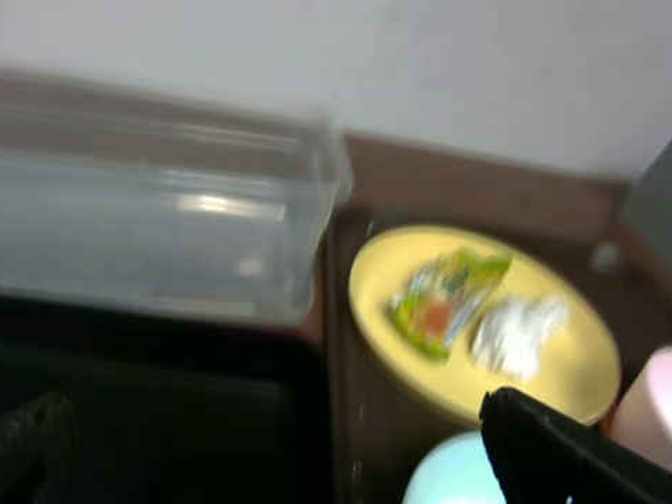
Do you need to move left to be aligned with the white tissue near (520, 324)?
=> no
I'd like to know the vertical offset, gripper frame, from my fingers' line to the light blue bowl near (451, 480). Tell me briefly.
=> Moving 5.0 inches down aligns it.
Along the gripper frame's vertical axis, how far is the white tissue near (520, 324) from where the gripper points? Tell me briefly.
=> Move 4.1 inches down.
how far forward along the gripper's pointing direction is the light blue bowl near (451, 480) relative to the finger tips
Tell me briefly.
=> Estimated 3.1 inches.
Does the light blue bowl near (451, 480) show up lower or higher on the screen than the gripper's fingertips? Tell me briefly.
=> The light blue bowl near (451, 480) is lower in the camera image.
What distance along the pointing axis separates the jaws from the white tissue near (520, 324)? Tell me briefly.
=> 7.1 inches ahead.
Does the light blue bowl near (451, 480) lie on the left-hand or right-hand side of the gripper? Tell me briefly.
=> Right!
